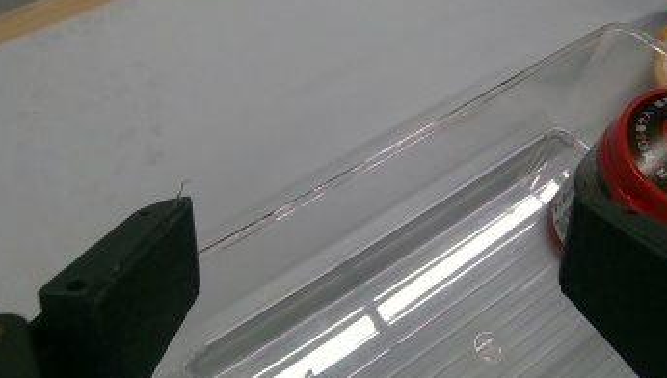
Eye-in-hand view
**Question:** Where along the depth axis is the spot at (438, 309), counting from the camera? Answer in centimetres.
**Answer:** 20.6 centimetres

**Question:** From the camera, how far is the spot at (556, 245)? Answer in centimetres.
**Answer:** 21.9 centimetres

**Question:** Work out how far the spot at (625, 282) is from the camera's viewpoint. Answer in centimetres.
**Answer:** 7.5 centimetres

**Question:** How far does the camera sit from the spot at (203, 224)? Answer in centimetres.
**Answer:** 24.1 centimetres

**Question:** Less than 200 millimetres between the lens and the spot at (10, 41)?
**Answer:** No

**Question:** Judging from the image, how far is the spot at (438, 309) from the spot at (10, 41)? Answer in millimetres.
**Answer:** 386 millimetres

